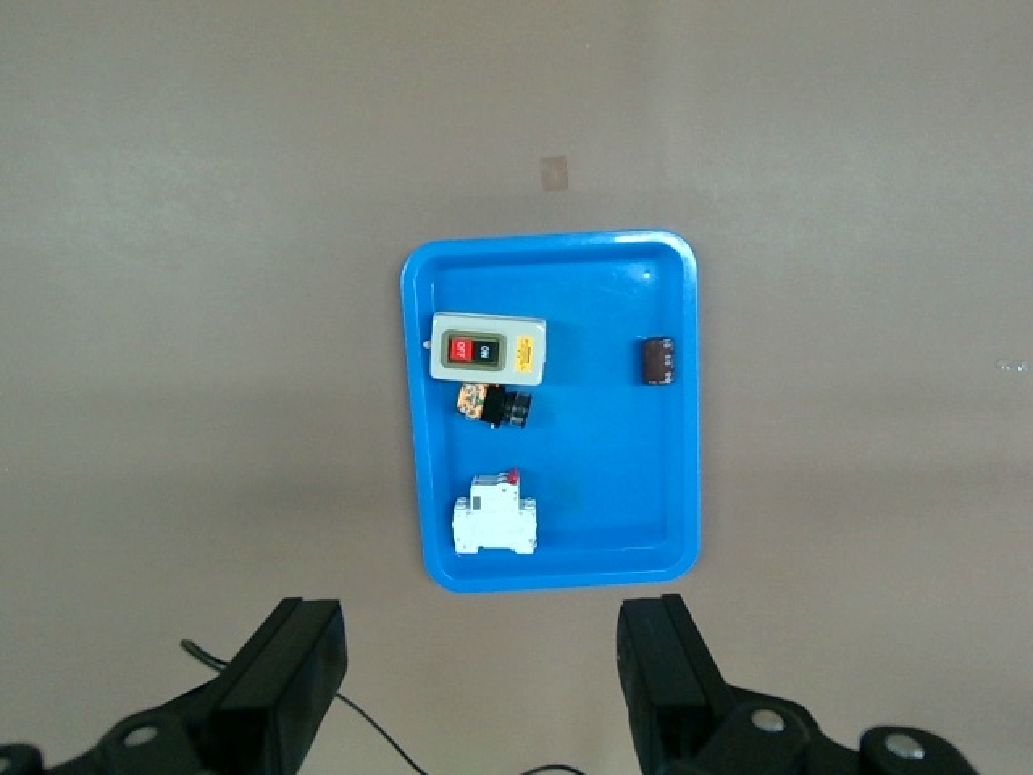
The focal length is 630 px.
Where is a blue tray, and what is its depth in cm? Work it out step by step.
Location: (604, 452)
Edges: (546, 237), (564, 587)
Span in the image = √((564 - 546)² + (587 - 237)²) = 350 px
True span ≈ 33.1 cm
Distance = focal length × true span / span in the image = 630 × 33.1 / 350 = 59.6 cm
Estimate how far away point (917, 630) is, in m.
0.65
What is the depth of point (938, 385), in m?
0.60
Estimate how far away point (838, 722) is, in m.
0.67
